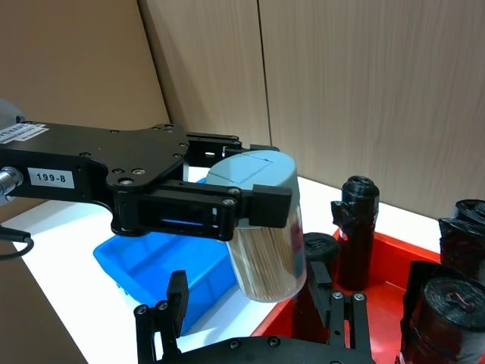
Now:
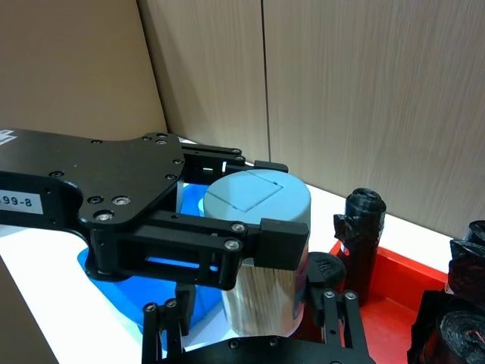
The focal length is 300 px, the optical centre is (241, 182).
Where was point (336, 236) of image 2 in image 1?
[334, 222]
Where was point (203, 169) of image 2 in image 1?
[205, 153]
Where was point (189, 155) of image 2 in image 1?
[193, 141]
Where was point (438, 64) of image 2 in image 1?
[428, 55]
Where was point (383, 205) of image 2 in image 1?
[376, 190]
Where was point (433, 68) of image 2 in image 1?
[424, 59]
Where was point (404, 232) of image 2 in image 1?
[403, 219]
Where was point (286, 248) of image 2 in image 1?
[274, 208]
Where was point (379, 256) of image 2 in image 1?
[376, 241]
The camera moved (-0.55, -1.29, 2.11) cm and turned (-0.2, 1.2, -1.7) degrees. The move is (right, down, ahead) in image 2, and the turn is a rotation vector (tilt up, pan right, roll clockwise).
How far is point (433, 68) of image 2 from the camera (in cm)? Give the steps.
Same point in image 1: (424, 59)
Lens distortion: small
Corrected for the turn = (424, 59) rotated by (0.2, -1.2, 1.7) degrees = (419, 65)
Disparity in x = 419 - 433 = -14 px
Pixels from centre = 419 - 241 = 178 px
Depth = (focal length * move right - pixels from centre * move ahead) / disparity = (300 * (-0.55) - 178 * 2.11) / (-14) = (-165 - 375.58) / (-14) = -540.58 / (-14) = 38.6 cm
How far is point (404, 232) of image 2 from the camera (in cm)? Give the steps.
Same point in image 1: (403, 219)
Lens distortion: small
Corrected for the turn = (403, 219) rotated by (0.2, -1.2, 1.7) degrees = (394, 222)
Disparity in x = 394 - 404 = -10 px
Pixels from centre = 394 - 241 = 153 px
Depth = (focal length * move right - pixels from centre * move ahead) / disparity = (300 * (-0.55) - 153 * 2.11) / (-10) = (-165 - 322.83) / (-10) = -487.83 / (-10) = 48.8 cm
